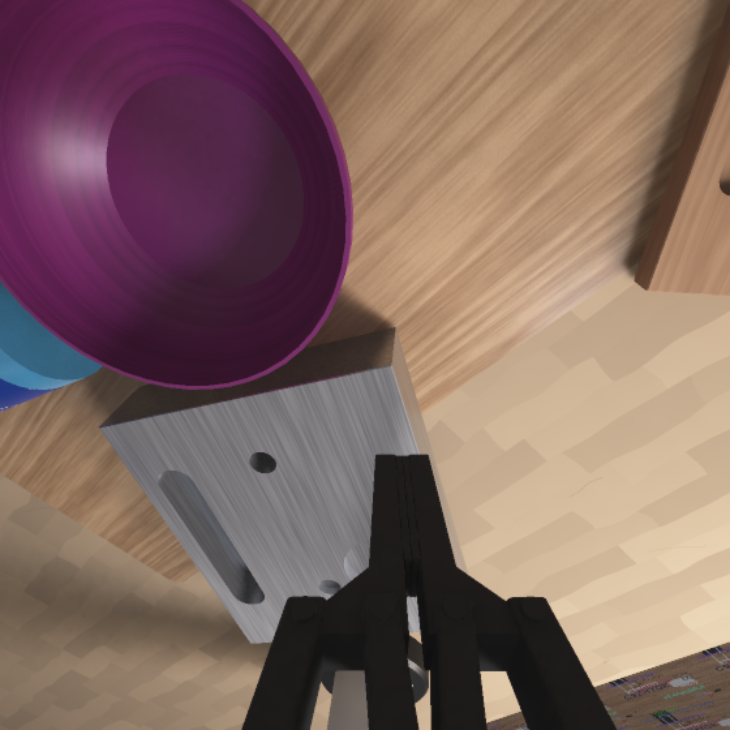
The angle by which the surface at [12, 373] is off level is 24°.
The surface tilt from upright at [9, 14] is 8°.
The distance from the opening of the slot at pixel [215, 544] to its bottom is 2.0 centimetres.
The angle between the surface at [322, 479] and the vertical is 90°.
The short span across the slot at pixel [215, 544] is 2.1 centimetres.
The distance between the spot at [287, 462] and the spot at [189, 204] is 13.0 centimetres.
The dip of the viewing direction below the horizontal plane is 60°.
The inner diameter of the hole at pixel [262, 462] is 1.4 centimetres.
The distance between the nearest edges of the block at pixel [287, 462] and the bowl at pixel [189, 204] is 1.4 centimetres.
